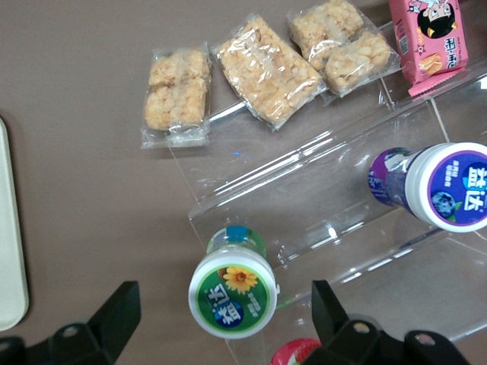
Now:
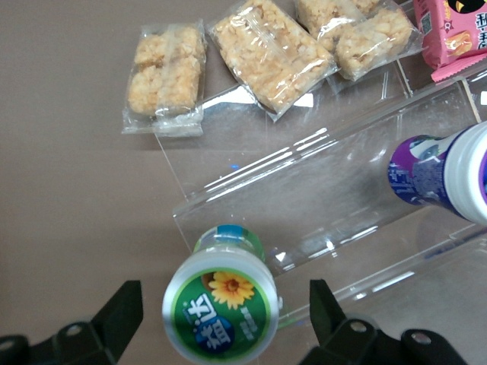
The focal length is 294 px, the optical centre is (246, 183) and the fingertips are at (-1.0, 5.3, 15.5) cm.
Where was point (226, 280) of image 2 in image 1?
[236, 273]
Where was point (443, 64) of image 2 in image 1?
[418, 81]
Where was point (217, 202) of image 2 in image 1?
[225, 207]
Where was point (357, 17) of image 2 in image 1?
[343, 41]
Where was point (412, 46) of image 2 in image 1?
[392, 65]
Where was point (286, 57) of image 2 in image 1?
[281, 77]
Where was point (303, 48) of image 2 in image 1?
[296, 69]
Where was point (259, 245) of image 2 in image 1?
[261, 243]
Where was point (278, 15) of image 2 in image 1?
[273, 39]
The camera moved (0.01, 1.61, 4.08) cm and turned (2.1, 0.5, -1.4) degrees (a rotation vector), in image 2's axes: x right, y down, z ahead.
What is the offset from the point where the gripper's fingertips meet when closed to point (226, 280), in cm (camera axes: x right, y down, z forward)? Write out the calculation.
Same point in image 1: (236, 273)
Lens distortion: small
Corrected for the turn = (236, 273) rotated by (-2.1, -0.5, 1.4) degrees = (231, 285)
Parallax in x = 231 − 226 = 5 px, too small to triangulate
Depth ≈ 13.2 cm
Right of the camera = (x − centre x) × depth / focal length = (226 − 246) × 13.2 / 294 = -0.9 cm
Down from the camera = (y − centre y) × depth / focal length = (280 − 183) × 13.2 / 294 = 4.4 cm
From the fingertips = (right, down, depth) − fingertips = (-0.9, 4.4, 13.2) − (-1.0, 5.3, 15.5) = (0.1, -0.9, -2.3) cm
Would the fingertips close on that exact spot? maybe
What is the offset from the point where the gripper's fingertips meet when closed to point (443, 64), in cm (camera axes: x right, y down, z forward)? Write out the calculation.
Same point in image 1: (418, 81)
Lens distortion: small
Corrected for the turn = (418, 81) rotated by (-2.1, -0.5, 1.4) degrees = (415, 98)
Parallax in y = 98 − 64 = 34 px
Pixels from centre = 98 − 183 = -85 px
Depth = (focal length × move down − pixels from centre × move ahead) / parallax = (294 × 1.61 − (-85) × 4.08) / 34 = (473.34 − (-346.8)) / 34 = 820.14 / 34 = 24.1 cm
Right of the camera ≈ 16.3 cm
Down from the camera ≈ -9.9 cm
From the fingertips = (right, down, depth) − fingertips = (16.3, -9.9, 24.1) − (-1.0, 5.3, 15.5) = (17.3, -15.2, 8.6) cm
Would the fingertips close on that exact spot? no
